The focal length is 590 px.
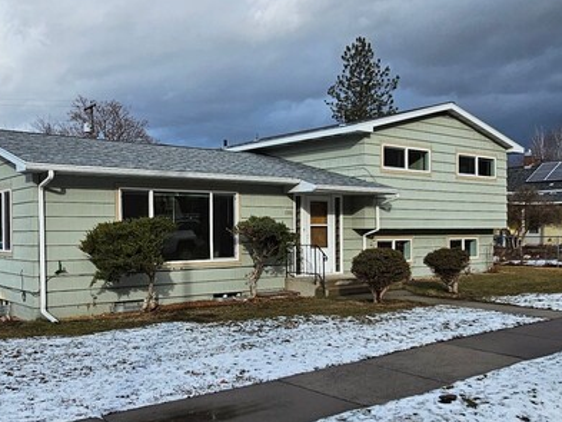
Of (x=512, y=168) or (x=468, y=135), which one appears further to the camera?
(x=512, y=168)

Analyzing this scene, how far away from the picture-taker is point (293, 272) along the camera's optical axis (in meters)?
14.9

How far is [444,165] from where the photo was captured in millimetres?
18343

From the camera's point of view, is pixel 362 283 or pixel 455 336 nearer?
pixel 455 336

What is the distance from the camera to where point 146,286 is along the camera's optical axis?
11902mm

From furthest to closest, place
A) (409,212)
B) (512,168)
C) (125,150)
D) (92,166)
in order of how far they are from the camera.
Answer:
(512,168) > (409,212) > (125,150) > (92,166)

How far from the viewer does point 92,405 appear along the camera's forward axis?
231 inches

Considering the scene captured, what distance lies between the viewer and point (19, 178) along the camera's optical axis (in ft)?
36.9

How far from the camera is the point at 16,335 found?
9486 millimetres

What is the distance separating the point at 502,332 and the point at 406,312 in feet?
7.30

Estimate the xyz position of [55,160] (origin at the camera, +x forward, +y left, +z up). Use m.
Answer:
(10.72, 4.06, 0.89)

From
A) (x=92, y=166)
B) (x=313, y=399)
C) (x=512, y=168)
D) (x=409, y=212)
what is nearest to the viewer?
(x=313, y=399)

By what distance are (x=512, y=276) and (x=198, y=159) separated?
1152 cm

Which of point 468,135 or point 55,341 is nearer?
point 55,341

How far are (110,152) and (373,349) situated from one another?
294 inches

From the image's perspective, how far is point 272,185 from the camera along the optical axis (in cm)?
1424

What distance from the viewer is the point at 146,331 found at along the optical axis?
9560mm

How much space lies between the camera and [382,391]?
6.35 m

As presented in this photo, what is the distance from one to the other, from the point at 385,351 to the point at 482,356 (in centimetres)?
130

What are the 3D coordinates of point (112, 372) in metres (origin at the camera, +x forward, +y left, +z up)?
(7.06, 2.04, -1.95)

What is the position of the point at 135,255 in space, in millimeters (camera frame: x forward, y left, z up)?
(10629, 2623, -803)

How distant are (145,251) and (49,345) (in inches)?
104

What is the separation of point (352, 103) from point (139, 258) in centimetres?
3104
